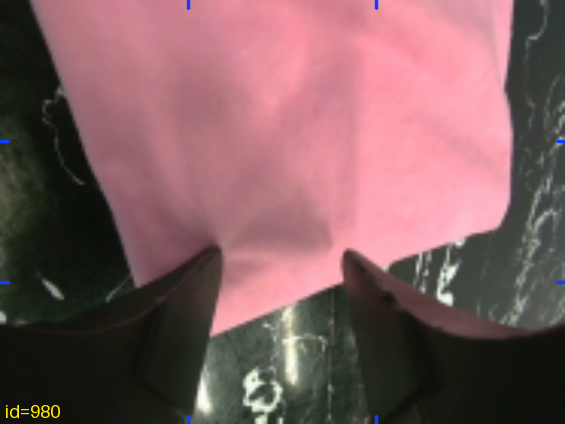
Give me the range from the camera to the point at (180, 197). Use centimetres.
about 13 centimetres

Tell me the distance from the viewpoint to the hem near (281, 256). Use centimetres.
about 15 centimetres

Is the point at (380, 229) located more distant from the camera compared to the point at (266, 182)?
yes

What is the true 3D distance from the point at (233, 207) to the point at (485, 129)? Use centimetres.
about 14 centimetres

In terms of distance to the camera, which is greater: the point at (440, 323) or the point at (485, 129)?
the point at (485, 129)

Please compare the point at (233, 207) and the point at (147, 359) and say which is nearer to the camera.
the point at (147, 359)

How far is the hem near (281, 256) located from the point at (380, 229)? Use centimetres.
about 5 centimetres

